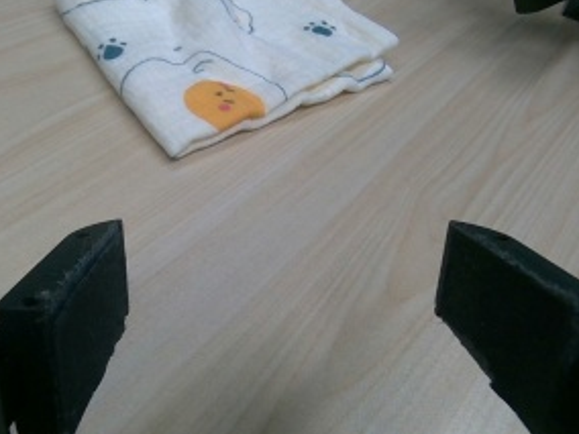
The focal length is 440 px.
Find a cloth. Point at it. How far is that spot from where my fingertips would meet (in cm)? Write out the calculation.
Where the fingertips would meet: pixel (284, 245), depth ≈ 11.2 cm
Cloth: pixel (221, 51), depth ≈ 21.7 cm
Ahead = object depth - fingertip depth = 21.7 - 11.2 = 10.5 cm
Right of the fingertips ≈ -2.1 cm
Down from the fingertips ≈ -8.9 cm
Straight-line distance = sqrt(ahead^2 + right^2 + down^2) = sqrt(10.5^2 + (-2.1)^2 + (-8.9)^2) = 13.9 cm
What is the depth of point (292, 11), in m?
0.255
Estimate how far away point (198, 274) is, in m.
0.155
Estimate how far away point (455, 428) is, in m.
0.132
